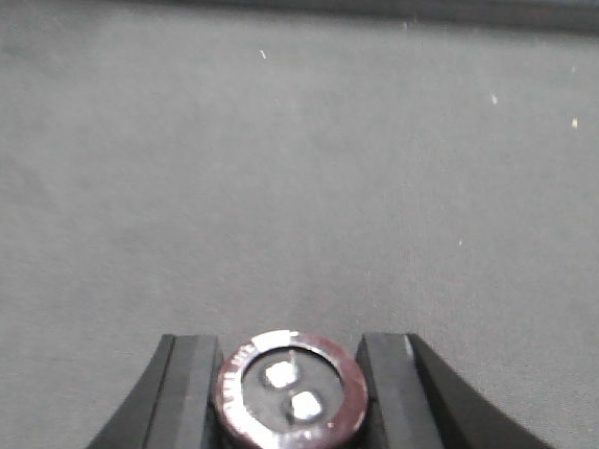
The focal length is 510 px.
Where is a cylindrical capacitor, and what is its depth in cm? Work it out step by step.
Location: (290, 391)
Opposite edges: (218, 415), (364, 415)
Span in the image = 364 - 218 = 146 px
Real span ≈ 2.5 cm
Distance from the camera = focal length * real span / span in the image = 510 * 2.5 / 146 = 8.7 cm
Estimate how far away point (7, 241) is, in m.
0.495
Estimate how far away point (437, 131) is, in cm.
62.8
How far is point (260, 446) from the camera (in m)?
0.088
